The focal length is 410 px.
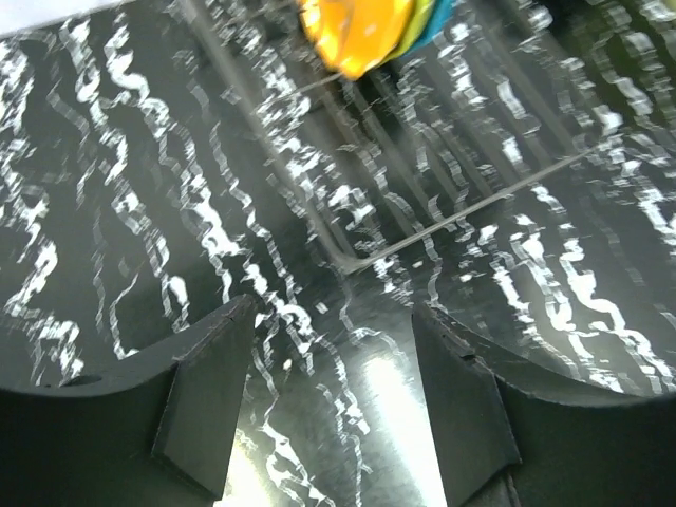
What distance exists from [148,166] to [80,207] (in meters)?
0.074

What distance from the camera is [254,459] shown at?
0.345 m

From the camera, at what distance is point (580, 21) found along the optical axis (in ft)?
1.634

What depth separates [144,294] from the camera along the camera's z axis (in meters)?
0.375

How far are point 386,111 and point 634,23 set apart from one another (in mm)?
344

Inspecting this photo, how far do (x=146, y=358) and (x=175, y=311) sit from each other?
1.006 ft

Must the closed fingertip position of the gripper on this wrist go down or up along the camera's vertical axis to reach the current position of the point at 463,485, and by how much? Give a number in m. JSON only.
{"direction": "down", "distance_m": 0.034}

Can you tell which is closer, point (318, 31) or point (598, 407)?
point (598, 407)

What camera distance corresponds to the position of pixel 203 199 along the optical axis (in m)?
0.404

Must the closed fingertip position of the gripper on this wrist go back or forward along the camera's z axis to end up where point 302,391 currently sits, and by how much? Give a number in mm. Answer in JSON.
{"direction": "forward", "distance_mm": 213}

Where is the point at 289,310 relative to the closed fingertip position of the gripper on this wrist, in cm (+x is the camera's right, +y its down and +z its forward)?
(-4.4, 2.9, 23.1)

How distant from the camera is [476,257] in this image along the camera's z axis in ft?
1.335

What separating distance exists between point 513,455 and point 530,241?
388 mm

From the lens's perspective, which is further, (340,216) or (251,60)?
(251,60)

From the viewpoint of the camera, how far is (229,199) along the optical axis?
405mm

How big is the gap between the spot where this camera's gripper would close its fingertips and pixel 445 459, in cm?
6.0

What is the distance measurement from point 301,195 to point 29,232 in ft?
0.848

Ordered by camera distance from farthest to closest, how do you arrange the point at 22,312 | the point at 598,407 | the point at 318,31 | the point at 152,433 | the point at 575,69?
1. the point at 575,69
2. the point at 318,31
3. the point at 22,312
4. the point at 152,433
5. the point at 598,407

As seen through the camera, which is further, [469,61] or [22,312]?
[469,61]

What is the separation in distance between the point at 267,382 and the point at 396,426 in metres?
0.119

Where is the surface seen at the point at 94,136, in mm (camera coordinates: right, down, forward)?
(-248, -122, 413)

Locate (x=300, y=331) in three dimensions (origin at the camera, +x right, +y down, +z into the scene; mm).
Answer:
(-36, 67, 376)

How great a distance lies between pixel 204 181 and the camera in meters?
0.409

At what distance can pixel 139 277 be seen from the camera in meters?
0.379

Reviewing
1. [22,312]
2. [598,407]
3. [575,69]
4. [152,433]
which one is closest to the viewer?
[598,407]

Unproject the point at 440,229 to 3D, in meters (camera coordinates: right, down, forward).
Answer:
(0.101, -0.028, 0.412)

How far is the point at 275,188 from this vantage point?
41.2cm
